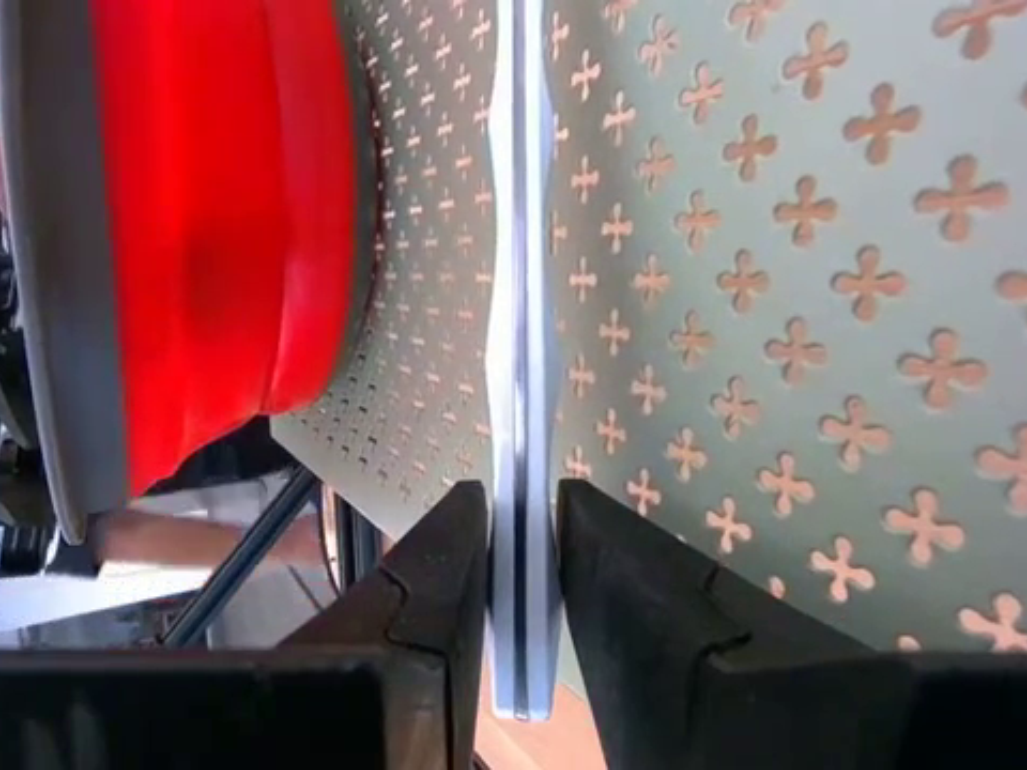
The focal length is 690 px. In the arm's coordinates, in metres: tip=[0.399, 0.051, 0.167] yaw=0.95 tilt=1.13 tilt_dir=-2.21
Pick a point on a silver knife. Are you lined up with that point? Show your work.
Silver knife: at (510, 533)
Going straight down, the gripper lands at: (602, 485)
Gap right in the image ≈ 0.006 m, ignoring height (the point only appears left of the landing spot because of the viewpoint)
Gap up in the image ≈ 0.000 m
Image right, in the arm's axes = (cos(yaw), sin(yaw)) = (cos(0.95), sin(0.95)) = (0.582, 0.813)
Image up, in the arm's axes = (-sin(yaw), cos(yaw)) = (-0.813, 0.582)
Move = gap right × image right + gap up × image up = 0.006 × (0.582, 0.813) + 0.000 × (-0.813, 0.582) = (0.003, 0.005) m
Target = tip + move = (0.399, 0.051) + (0.003, 0.005) = (0.402, 0.056) m
Distance to move = √(0.003² + 0.005²) = 0.006 m
Lined up (within 0.02 m)? 0.006 < 0.02, so yes
